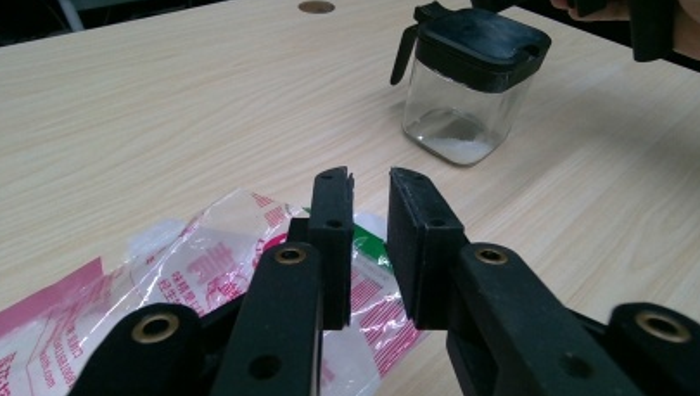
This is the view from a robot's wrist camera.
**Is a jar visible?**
Yes.

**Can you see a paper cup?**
No.

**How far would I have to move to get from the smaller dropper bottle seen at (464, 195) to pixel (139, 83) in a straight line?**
Smaller dropper bottle not found.

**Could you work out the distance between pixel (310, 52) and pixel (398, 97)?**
About 12.2 centimeters.

